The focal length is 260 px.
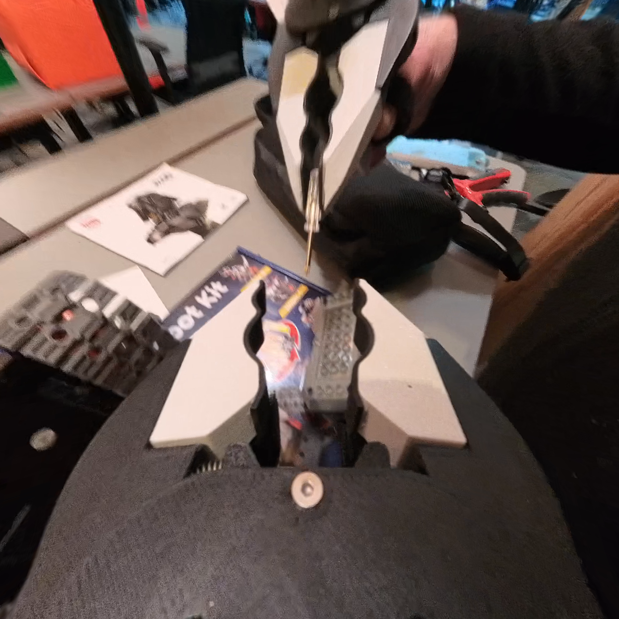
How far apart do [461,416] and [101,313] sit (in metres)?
0.141

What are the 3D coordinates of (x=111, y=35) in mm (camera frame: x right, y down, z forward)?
(-415, -572, 543)

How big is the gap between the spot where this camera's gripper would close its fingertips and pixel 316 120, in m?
0.109

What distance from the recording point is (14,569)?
0.103 metres

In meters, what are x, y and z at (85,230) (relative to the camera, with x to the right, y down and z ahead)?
(-0.320, -0.112, 0.371)

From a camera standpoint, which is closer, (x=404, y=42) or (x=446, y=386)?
(x=446, y=386)

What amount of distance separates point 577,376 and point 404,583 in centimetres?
17.7

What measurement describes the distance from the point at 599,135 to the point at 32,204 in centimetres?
69.6

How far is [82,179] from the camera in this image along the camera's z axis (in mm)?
438

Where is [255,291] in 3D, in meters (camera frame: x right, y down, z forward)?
(-0.025, -0.008, 0.120)

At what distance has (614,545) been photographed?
0.130 meters

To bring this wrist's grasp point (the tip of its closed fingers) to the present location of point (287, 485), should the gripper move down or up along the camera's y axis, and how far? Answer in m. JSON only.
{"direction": "down", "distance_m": 0.049}

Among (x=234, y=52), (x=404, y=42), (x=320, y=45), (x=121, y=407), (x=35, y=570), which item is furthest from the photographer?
(x=234, y=52)

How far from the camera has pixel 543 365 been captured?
17.4cm

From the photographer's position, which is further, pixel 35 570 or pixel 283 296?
pixel 283 296

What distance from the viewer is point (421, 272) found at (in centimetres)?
38.0

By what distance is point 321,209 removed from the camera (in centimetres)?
15.1

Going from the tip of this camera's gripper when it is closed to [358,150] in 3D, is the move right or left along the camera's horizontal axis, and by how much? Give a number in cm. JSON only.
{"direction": "right", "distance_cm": 2.7}

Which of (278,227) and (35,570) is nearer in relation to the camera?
(35,570)

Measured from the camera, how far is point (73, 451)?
11.6 centimetres

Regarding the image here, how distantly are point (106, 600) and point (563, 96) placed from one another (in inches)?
14.26

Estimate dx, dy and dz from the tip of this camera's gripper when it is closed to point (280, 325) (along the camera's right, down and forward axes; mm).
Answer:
(-28, 31, 98)

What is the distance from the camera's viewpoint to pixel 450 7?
7.74 inches

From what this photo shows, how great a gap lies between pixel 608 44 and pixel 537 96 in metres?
0.050

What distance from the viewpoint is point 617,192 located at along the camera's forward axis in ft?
1.540

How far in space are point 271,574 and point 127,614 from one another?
20 mm

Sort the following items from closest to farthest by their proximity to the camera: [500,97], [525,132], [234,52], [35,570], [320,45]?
[35,570] < [320,45] < [500,97] < [525,132] < [234,52]
